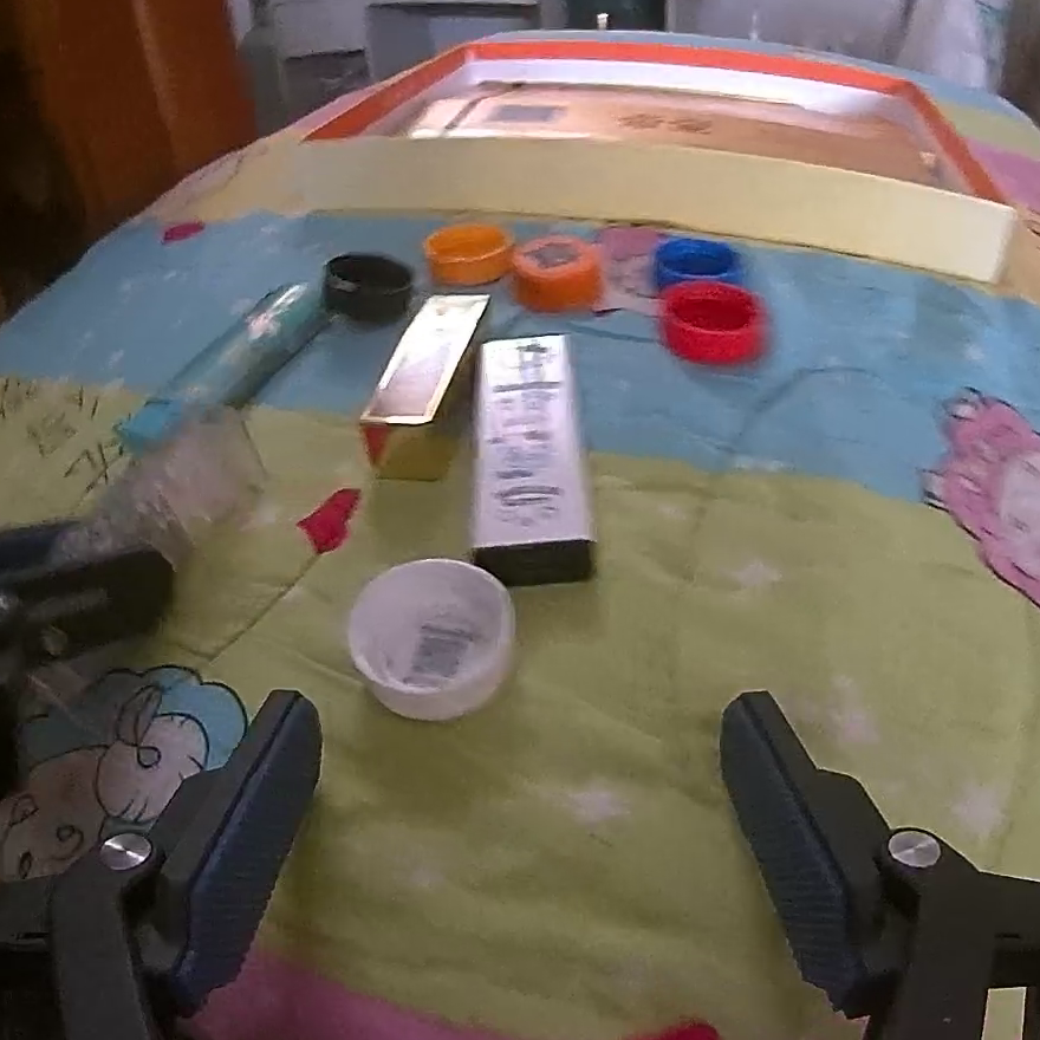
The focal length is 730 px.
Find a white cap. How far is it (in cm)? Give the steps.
Position in the image: (433, 635)
Opposite edges: (431, 558), (431, 722)
Size in the image = 722 - 558 = 164 px
Physical size ≈ 3.2 cm
Distance = focal length * physical size / size in the image = 730 * 3.2 / 164 = 14.2 cm
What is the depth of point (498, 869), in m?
0.110
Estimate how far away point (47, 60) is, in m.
0.255
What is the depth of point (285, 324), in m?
0.219
